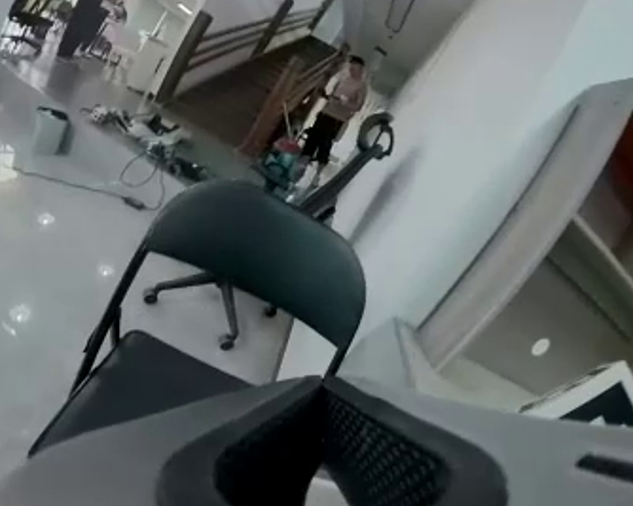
Q: Say whether the spot at pixel x=209, y=33 is located less than 5.6m from the camera that shot this. Reply YES or NO.
A: YES.
Q: Say whether the spot at pixel x=144, y=137 is located less than 1.1m from the camera that shot this. Reply YES or NO.
A: NO.
Q: Say whether the spot at pixel x=139, y=23 is located less than 1m from the camera that shot this. Reply YES or NO.
A: NO.
Q: Say whether the spot at pixel x=334, y=300 is located less than 0.22m from the camera that shot this. Reply YES or NO.
A: NO.
Q: Say whether the spot at pixel x=251, y=357 is located less than 0.7m from the camera that shot this. Reply YES or NO.
A: NO.
Q: Say whether the spot at pixel x=154, y=101 is located less than 2.3m from the camera that shot this. Reply YES or NO.
A: NO.
Q: Could you work out the distance between the spot at pixel x=251, y=357 and the spot at pixel x=144, y=137 in m?
A: Around 1.59m.
